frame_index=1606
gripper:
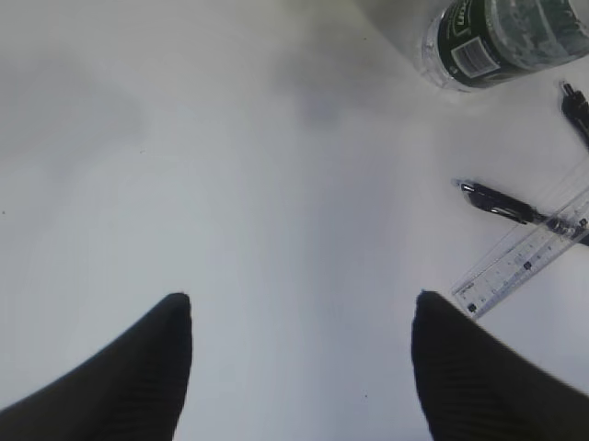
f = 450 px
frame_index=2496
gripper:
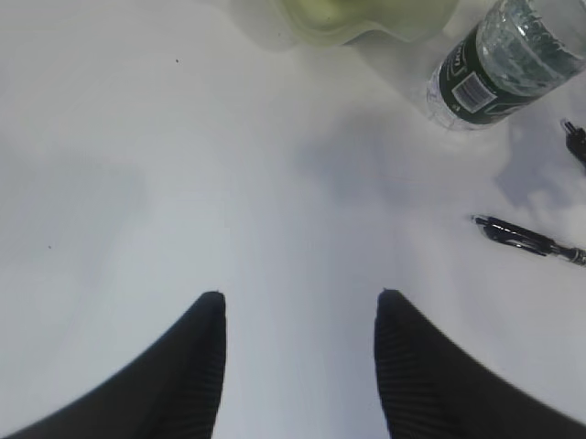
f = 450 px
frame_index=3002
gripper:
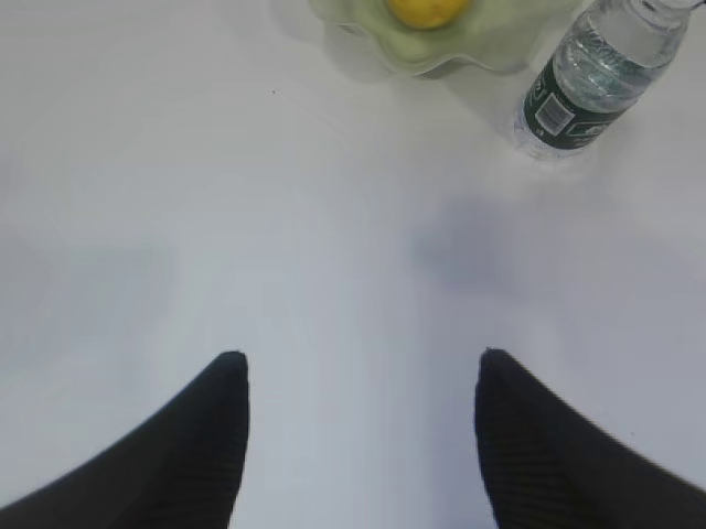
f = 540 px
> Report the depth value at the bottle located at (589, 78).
It's 31.9 cm away.
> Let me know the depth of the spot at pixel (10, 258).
That's 38.4 cm.
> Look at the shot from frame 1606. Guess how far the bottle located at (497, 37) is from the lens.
Somewhere near 23.3 cm.
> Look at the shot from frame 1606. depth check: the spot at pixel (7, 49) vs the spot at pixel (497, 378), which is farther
The spot at pixel (7, 49), by depth.
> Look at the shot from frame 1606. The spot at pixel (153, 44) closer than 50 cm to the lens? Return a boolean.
true
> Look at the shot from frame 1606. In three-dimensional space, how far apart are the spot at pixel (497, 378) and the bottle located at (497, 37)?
Looks like 20.5 cm.
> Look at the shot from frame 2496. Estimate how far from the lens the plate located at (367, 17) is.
Maybe 32.5 cm.
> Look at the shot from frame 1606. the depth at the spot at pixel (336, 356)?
32.1 cm, roughly.
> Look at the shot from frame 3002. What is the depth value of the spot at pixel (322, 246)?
39.4 cm.
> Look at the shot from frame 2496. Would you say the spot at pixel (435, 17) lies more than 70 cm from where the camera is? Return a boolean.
false
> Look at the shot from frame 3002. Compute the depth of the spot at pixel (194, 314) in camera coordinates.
It's about 37.9 cm away.
